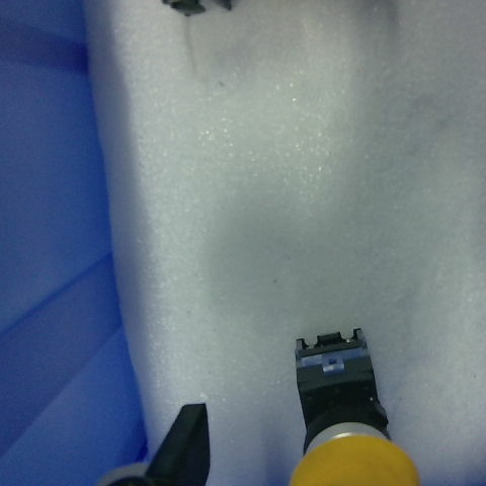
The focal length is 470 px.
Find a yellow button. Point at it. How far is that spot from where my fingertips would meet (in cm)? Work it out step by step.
Where the fingertips would meet: pixel (346, 413), depth ≈ 16.0 cm
Yellow button: pixel (355, 460), depth ≈ 13.5 cm
Forward = object depth - fingertip depth = 13.5 - 16.0 = -2.5 cm
Right of the fingertips ≈ 0.1 cm
Down from the fingertips ≈ 0.5 cm
Straight-line distance = √(forward² + right² + down²) = √((-2.5)² + 0.1² + 0.5²) = 2.6 cm
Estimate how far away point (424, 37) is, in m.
0.183
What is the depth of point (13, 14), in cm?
14.4
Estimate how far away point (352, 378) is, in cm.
17.1
